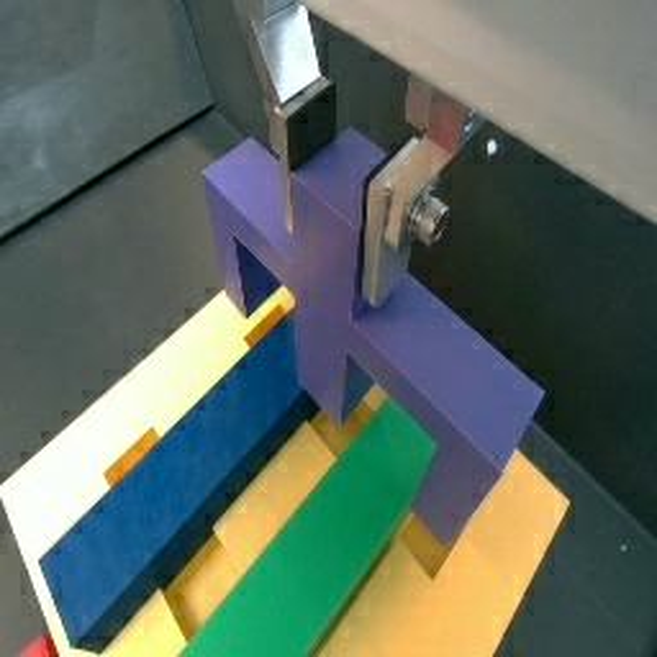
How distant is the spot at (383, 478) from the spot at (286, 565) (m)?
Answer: ~0.057 m.
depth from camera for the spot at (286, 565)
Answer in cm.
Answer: ~18.3 cm.
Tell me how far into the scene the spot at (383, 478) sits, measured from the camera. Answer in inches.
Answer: ~7.9 in.
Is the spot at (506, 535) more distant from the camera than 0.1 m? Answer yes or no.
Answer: Yes.
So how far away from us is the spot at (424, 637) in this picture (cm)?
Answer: ~19.3 cm.
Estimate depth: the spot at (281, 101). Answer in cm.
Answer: ~12.5 cm.
